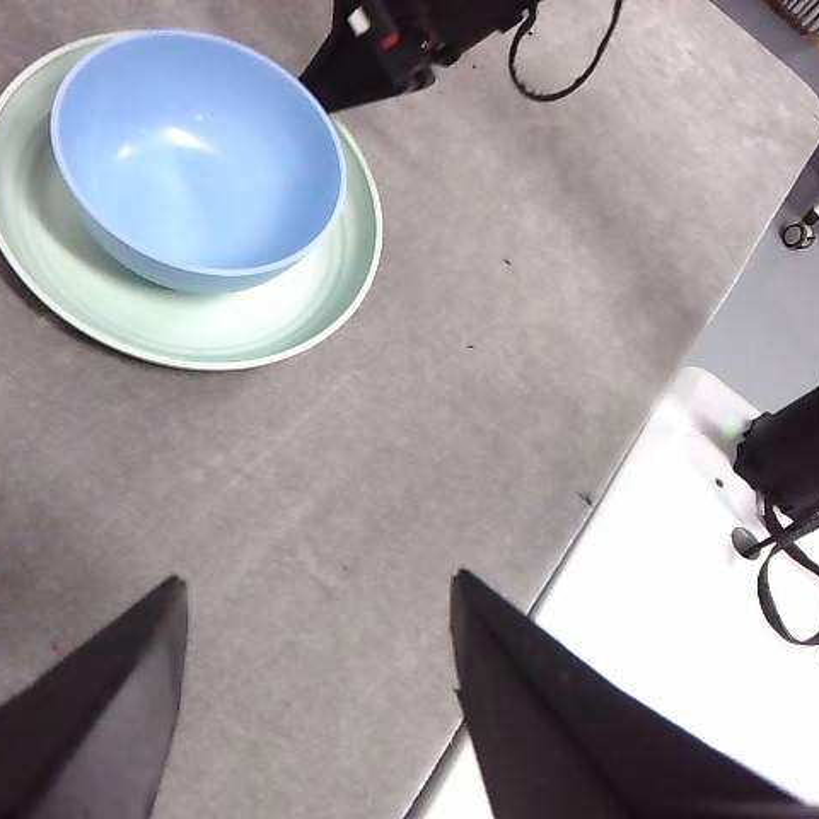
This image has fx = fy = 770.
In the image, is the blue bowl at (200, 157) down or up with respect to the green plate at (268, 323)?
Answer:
up
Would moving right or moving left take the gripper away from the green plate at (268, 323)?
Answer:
right
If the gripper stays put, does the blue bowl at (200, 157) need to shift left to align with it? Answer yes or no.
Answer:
no
